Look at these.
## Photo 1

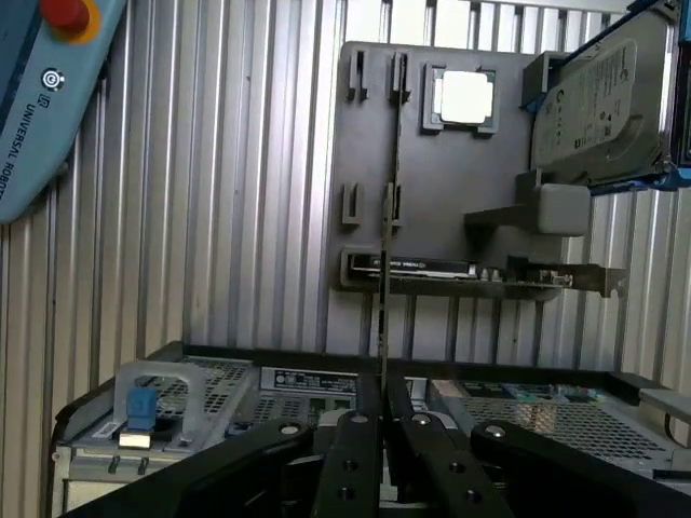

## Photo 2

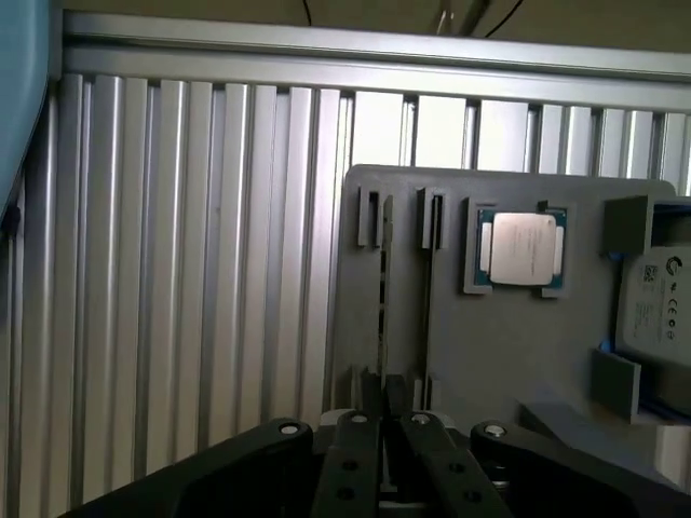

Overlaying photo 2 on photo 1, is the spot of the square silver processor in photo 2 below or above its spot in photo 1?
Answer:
below
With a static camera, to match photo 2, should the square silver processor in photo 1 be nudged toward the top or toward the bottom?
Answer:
toward the bottom
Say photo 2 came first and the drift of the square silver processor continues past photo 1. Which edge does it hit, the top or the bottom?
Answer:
the top
